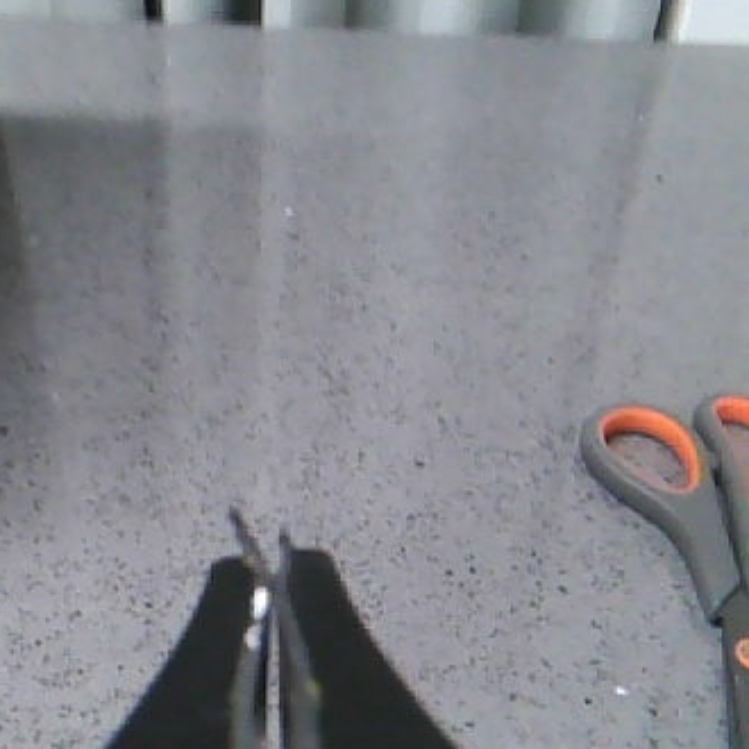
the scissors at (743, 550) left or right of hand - Right.
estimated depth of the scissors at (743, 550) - 34.6 cm.
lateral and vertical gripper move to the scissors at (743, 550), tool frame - Right 14.9 cm, down 11.3 cm.
